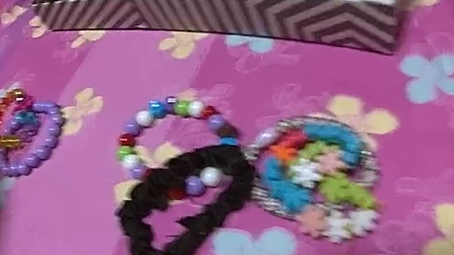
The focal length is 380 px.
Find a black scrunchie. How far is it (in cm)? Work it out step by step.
Location: (151, 196)
Edge pixels: (131, 253), (239, 147)
Size in pixels = sqrt((239 - 131)^2 + (253 - 147)^2) = 151 px
Real size: about 7.3 cm
Depth = focal length * real size / size in pixels = 380 * 7.3 / 151 = 18.4 cm
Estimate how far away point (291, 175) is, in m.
0.171
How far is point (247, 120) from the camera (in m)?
0.206
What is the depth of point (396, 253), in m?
0.150
